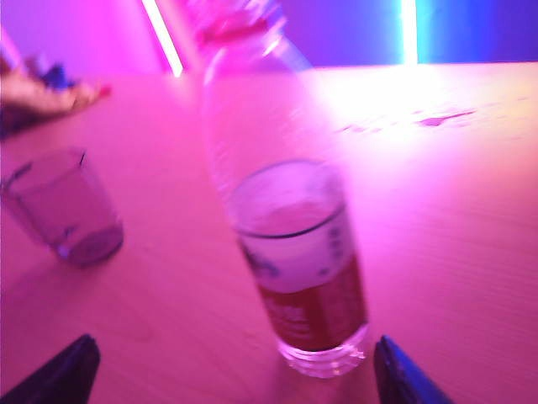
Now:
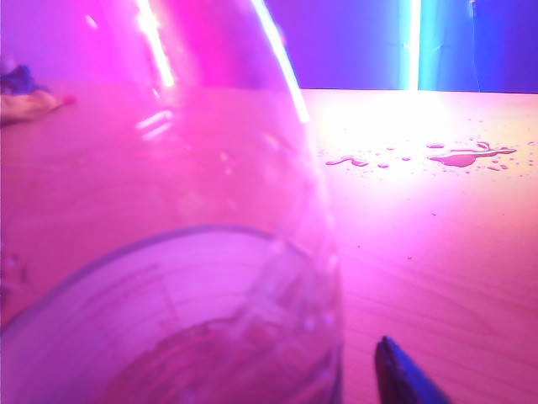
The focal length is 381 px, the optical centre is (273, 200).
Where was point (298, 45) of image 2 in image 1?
[296, 20]
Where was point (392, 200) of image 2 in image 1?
[383, 154]
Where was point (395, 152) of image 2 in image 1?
[386, 119]
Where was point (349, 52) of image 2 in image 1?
[346, 25]
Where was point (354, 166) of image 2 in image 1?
[355, 131]
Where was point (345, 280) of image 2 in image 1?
[352, 206]
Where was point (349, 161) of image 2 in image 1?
[351, 128]
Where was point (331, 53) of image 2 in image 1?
[329, 27]
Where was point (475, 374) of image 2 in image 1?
[431, 247]
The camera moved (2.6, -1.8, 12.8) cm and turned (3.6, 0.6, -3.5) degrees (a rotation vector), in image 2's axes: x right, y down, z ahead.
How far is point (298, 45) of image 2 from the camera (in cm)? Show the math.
Match in image 1: (296, 20)
Lens distortion: small
With the camera's turn undone = (296, 20) rotated by (-3.6, -0.6, 3.5) degrees = (301, 50)
Parallax in y = 50 − 45 = 5 px, too small to triangulate
Depth ≈ 187.2 cm
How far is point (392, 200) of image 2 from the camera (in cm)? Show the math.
Match in image 1: (383, 154)
Lens distortion: small
With the camera's turn undone = (383, 154) rotated by (-3.6, -0.6, 3.5) degrees = (380, 185)
Parallax in y = 185 − 200 = -15 px
Pixels from centre = 185 − 200 = -15 px
Depth = (focal length × move down − pixels from centre × move ahead) ÷ parallax = (381 × (-1.8) − (-15) × 12.8) ÷ (-15) = (-685.8 − (-192)) ÷ (-15) = -493.8 ÷ (-15) = 32.9 cm
